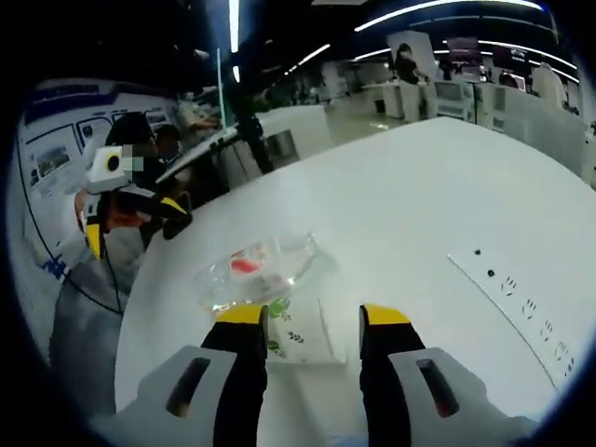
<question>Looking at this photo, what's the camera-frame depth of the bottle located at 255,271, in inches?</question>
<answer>Maybe 7.5 in.</answer>
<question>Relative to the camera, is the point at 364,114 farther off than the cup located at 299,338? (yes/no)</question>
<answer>Yes</answer>
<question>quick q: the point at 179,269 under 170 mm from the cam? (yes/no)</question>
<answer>No</answer>
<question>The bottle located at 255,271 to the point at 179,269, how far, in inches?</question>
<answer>It's about 9.3 in.</answer>
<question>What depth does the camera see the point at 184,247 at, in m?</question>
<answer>About 0.370 m from the camera.</answer>
